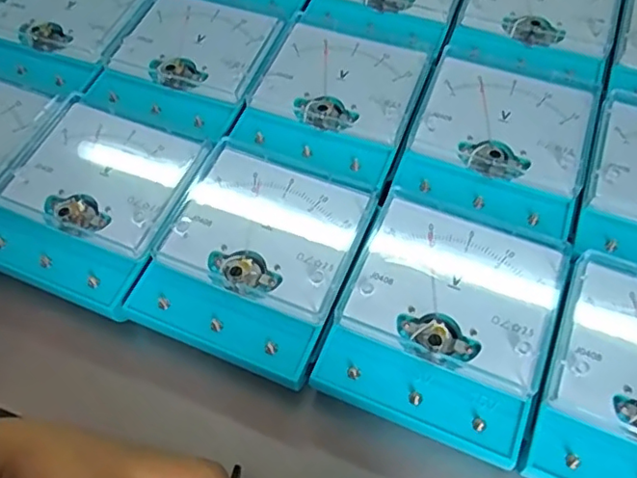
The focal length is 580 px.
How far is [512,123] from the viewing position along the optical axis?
13.65 inches

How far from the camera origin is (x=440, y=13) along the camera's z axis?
1.286 feet

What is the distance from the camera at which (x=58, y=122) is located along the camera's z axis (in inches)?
13.67

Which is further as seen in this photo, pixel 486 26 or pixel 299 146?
pixel 486 26

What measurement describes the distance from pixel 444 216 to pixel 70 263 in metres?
0.202

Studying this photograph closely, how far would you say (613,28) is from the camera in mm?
379

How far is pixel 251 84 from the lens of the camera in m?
0.365

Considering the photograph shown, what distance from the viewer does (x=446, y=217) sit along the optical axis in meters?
0.314

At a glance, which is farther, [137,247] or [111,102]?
[111,102]

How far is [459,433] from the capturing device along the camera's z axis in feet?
0.871

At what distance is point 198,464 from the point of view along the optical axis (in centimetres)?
24.5

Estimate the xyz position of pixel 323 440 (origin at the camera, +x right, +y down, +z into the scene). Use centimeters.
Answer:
(0.2, 10.2, 29.4)

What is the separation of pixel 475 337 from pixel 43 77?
1.024 feet

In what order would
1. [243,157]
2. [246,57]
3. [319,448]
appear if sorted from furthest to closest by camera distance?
[246,57] → [243,157] → [319,448]

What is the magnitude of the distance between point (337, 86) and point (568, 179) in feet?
0.480

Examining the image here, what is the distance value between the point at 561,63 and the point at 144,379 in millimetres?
317

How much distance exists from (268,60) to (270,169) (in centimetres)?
8.7

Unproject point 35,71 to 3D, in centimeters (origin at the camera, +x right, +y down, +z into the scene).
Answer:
(-18.7, -11.0, 38.1)

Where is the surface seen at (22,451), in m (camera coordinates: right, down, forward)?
(-0.123, 0.088, 0.239)

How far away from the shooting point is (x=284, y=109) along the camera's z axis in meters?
0.357

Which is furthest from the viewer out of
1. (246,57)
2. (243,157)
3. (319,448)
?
(246,57)

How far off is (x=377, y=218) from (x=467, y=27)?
0.550 feet

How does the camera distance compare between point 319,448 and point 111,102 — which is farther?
point 111,102
